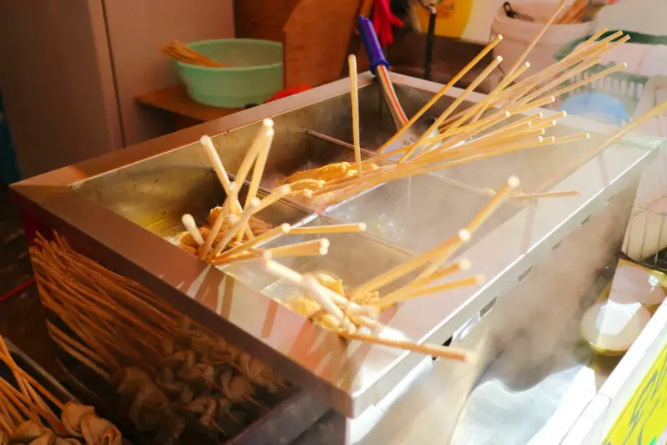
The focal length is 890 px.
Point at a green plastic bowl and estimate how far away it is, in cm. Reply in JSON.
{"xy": [240, 73], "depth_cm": 188.2}
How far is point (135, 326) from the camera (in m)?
1.014
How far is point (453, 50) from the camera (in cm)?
180.1
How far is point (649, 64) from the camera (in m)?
1.553
